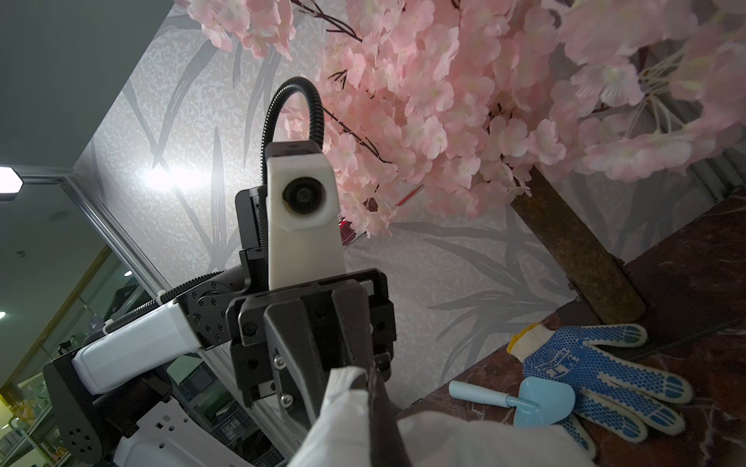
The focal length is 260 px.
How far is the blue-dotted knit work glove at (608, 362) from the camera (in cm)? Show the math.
Physical size ≈ 12.8 cm
Edge pixels: (581, 416), (628, 324)
Apparent size = √((628 − 581)² + (416 − 324)²) = 103 px
Distance from the camera = focal length × physical size / apparent size = 260 × 12.8 / 103 = 32.3 cm
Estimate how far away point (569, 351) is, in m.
0.379
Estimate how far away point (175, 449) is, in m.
0.315
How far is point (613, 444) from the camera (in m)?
0.270
